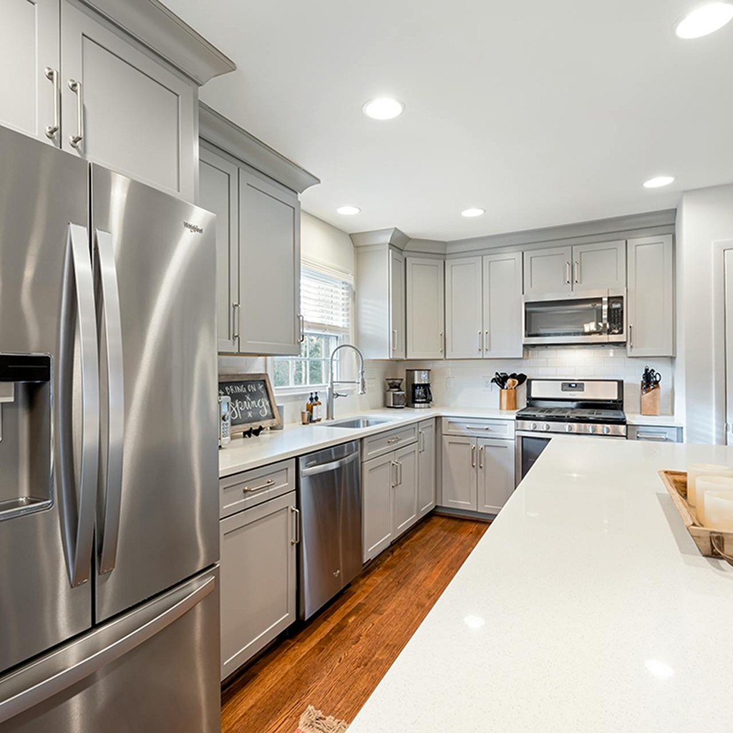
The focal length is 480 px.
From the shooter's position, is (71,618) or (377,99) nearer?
(71,618)

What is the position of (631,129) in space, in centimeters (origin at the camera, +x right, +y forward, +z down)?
(128, 231, -115)

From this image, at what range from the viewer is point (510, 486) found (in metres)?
3.86

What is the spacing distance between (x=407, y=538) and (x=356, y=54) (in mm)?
3122

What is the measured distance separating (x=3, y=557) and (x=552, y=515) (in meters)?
1.28

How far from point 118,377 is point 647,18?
197 cm

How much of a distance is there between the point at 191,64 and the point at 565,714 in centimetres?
204

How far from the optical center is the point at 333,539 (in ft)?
8.36

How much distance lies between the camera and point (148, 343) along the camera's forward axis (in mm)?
1294

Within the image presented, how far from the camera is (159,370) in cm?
133

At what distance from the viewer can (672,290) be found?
3.60m

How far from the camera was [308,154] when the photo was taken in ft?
8.42

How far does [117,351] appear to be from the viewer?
116cm

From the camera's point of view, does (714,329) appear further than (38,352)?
Yes

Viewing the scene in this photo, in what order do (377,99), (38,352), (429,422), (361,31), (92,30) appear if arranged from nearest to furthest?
(38,352) < (92,30) < (361,31) < (377,99) < (429,422)

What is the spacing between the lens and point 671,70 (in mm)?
1858

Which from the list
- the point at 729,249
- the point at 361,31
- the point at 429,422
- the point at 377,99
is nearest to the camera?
the point at 361,31

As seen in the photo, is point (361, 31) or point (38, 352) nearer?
point (38, 352)

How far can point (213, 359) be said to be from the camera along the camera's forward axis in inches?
61.2

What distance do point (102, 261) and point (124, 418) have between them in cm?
39

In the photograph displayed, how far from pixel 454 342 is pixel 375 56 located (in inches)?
114

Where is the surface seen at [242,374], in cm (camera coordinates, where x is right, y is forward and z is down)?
(-75, 289, 5)

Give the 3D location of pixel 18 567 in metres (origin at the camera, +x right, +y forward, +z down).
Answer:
(-0.73, 1.00, 0.42)
